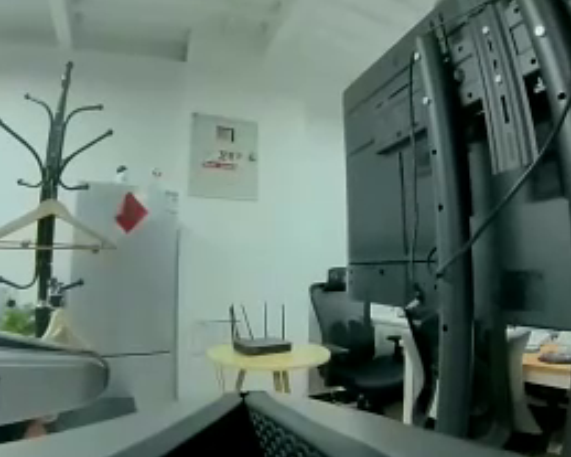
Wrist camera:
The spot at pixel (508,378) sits 0.96 meters from the camera.
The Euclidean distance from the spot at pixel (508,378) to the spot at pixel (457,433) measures 0.75 meters.
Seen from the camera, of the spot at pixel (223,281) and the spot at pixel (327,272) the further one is the spot at pixel (327,272).
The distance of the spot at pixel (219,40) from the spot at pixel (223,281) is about 1.75 meters.
